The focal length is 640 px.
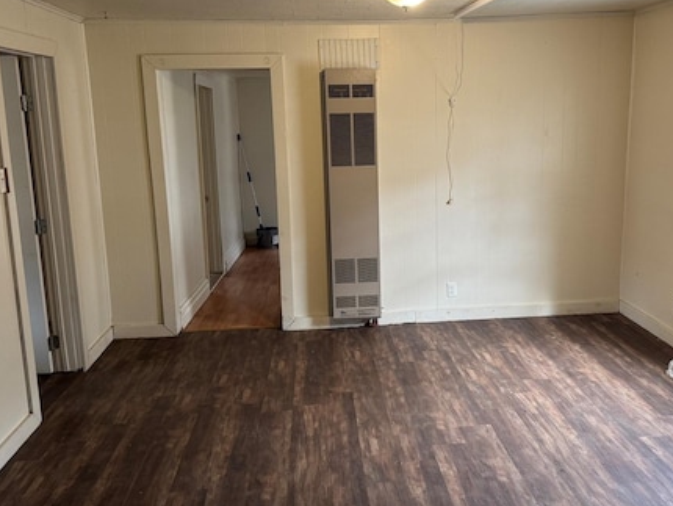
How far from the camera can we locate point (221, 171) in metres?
7.02

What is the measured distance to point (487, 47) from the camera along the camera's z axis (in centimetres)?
467

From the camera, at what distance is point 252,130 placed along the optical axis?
8.47 meters

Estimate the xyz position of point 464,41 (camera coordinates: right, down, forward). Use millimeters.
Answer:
(951, -1573, 4667)

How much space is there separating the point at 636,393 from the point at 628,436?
0.55 m

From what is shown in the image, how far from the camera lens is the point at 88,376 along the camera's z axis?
430 centimetres

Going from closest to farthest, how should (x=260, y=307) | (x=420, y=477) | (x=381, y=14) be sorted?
(x=420, y=477) < (x=381, y=14) < (x=260, y=307)

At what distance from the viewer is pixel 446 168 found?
4846 millimetres

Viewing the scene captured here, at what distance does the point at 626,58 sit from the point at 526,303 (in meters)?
2.04

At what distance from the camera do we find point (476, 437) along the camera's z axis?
3247 millimetres

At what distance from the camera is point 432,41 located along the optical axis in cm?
467

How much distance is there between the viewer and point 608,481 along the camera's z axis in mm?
2786

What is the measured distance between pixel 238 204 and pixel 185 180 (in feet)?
9.13

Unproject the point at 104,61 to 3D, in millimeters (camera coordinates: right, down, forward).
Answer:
(-1609, -1334, 4602)

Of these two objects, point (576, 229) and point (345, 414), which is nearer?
point (345, 414)

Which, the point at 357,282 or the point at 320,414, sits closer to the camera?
the point at 320,414

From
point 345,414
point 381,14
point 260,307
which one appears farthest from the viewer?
point 260,307

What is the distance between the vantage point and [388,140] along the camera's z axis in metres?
4.79

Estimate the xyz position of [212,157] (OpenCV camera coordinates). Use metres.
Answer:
(-1.24, -0.96, 6.55)

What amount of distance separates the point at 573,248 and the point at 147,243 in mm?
3275

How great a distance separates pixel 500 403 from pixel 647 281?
1817 mm

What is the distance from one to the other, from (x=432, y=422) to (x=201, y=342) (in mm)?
2088

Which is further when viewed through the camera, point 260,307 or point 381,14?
point 260,307
